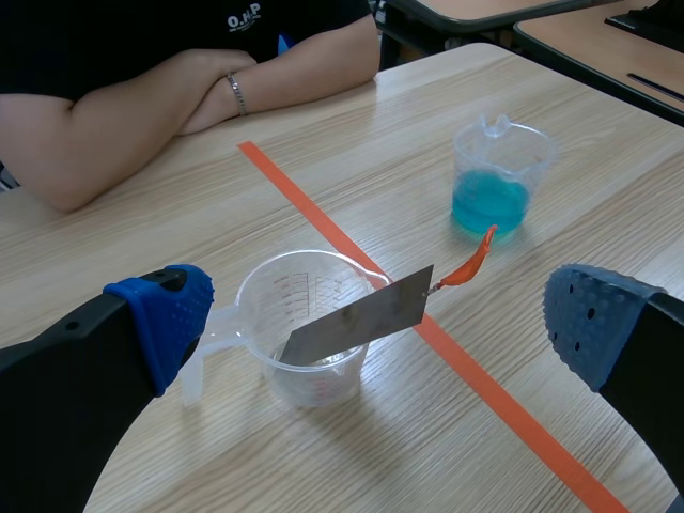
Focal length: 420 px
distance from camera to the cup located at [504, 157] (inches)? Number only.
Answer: 17.5
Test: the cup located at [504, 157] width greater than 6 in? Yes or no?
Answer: no
